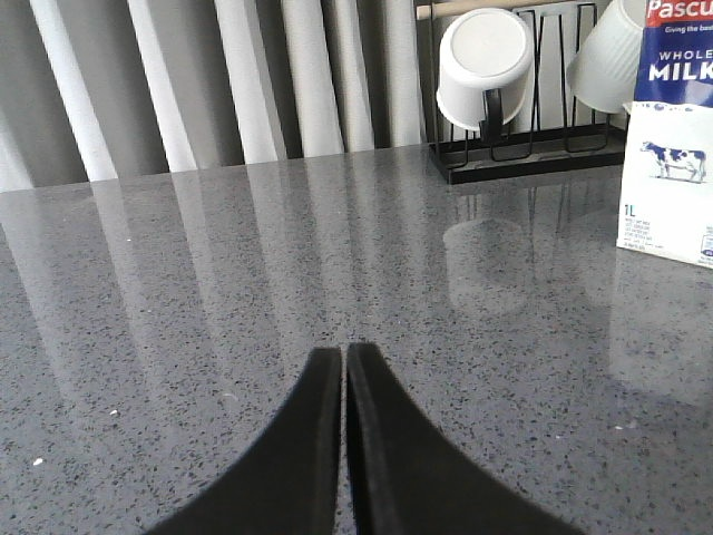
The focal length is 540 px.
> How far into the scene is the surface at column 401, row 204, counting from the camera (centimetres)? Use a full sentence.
The surface at column 401, row 204 has a depth from the camera of 55.1 centimetres.
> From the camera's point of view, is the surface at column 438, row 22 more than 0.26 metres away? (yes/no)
yes
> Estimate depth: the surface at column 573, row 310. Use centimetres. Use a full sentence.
The camera is separated from the surface at column 573, row 310 by 33.9 centimetres.
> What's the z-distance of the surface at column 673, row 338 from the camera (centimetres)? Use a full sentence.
Measured from the camera, the surface at column 673, row 338 is 30.3 centimetres away.
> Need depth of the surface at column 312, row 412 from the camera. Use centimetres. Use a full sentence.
From where the picture was taken, the surface at column 312, row 412 is about 8.4 centimetres away.
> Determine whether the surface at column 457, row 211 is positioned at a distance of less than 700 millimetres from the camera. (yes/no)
yes
